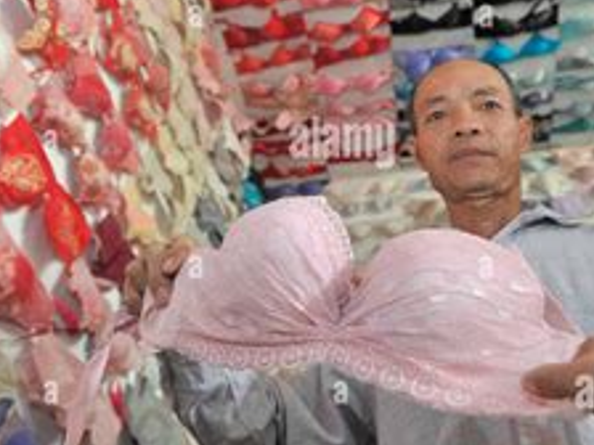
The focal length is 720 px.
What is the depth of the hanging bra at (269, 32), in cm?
186.1
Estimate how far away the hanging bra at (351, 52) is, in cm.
185.9
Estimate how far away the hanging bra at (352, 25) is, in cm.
181.6
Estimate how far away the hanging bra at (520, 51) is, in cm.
192.2
